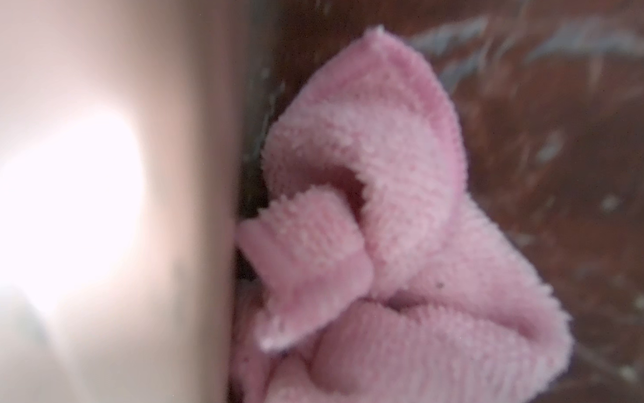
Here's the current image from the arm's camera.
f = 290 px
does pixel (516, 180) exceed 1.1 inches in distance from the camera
yes
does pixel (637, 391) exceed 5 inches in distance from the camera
no
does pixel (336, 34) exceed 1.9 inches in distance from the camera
yes
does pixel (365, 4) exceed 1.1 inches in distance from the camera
yes
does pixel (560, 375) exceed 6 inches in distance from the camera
no
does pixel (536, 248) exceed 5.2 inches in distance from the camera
no
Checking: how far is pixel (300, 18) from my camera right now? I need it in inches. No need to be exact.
Estimated at 3 inches.
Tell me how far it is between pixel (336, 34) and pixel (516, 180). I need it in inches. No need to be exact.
They're about 2 inches apart.
